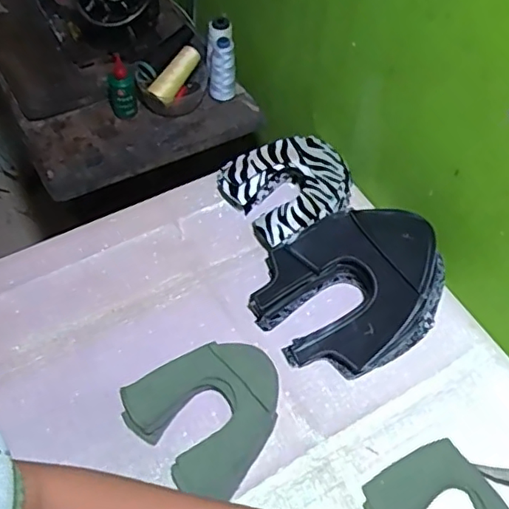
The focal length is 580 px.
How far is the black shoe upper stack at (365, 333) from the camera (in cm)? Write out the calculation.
Opposite edges: (251, 294), (441, 294)
Physical size ≈ 24.6 cm
Size in the image = 441 - 251 = 190 px
Distance = focal length × physical size / size in the image = 580 × 24.6 / 190 = 75.1 cm
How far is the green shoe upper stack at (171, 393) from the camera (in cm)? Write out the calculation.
Opposite edges: (122, 416), (277, 416)
Physical size ≈ 18.1 cm
Size in the image = 277 - 122 = 155 px
Distance = focal length × physical size / size in the image = 580 × 18.1 / 155 = 67.7 cm
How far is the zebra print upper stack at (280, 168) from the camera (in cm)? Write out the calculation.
Opposite edges: (233, 207), (336, 151)
Physical size ≈ 17.5 cm
Size in the image = √((336 - 233)² + (207 - 151)²) = 117 px
Distance = focal length × physical size / size in the image = 580 × 17.5 / 117 = 86.8 cm
